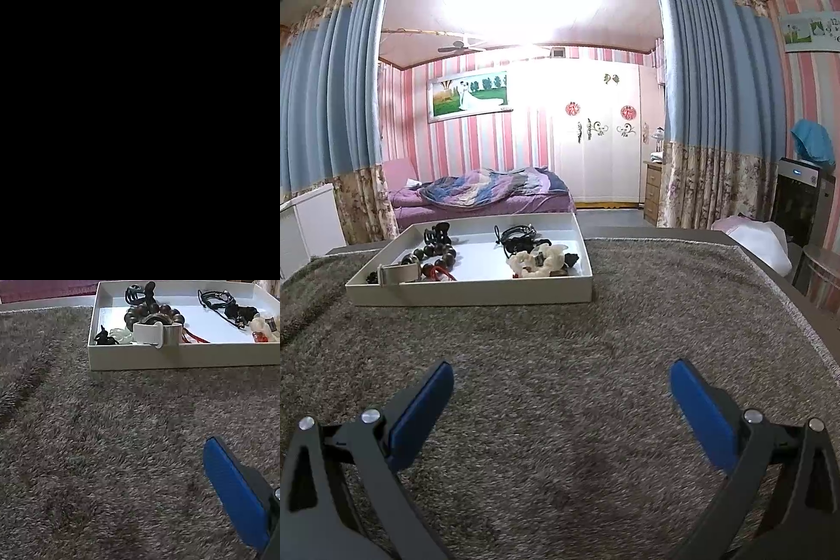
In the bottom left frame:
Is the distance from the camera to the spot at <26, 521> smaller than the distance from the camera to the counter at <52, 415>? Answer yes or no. Yes
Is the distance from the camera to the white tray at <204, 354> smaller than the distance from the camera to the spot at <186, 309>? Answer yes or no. Yes
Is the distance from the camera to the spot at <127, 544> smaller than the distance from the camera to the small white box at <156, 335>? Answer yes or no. Yes
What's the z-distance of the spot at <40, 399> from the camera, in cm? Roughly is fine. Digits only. 26
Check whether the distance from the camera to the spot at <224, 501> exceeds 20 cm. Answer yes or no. No
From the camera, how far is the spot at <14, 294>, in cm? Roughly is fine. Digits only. 187
